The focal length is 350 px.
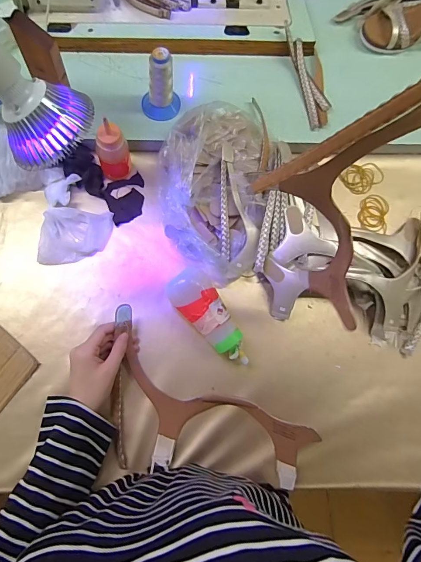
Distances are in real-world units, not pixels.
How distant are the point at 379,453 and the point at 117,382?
370 mm

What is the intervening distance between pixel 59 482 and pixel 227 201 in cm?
43.8

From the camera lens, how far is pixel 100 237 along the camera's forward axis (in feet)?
1.768

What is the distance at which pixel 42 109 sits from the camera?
264 millimetres

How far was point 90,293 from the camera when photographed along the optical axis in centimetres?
52.7

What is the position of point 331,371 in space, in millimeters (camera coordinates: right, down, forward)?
(170, 127, 544)

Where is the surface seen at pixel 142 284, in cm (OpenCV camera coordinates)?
(-11.1, 0.5, 54.1)

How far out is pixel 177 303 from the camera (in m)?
0.508

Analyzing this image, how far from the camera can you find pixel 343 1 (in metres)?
0.685

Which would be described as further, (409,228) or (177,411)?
(409,228)

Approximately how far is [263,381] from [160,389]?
149 millimetres

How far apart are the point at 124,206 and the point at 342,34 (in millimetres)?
547

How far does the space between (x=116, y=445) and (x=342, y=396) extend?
32.1cm

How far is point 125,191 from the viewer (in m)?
0.565

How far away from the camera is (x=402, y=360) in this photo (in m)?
0.564

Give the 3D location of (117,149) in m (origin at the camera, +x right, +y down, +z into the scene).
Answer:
(-0.142, -0.198, 0.492)

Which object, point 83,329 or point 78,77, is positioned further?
point 78,77

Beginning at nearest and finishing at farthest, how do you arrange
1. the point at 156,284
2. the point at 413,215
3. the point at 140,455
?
the point at 140,455, the point at 156,284, the point at 413,215

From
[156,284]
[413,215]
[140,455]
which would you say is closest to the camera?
[140,455]

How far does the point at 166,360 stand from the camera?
52.6cm

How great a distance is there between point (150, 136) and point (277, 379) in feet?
1.436

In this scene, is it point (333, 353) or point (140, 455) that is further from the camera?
point (333, 353)

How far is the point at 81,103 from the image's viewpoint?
11.50 inches
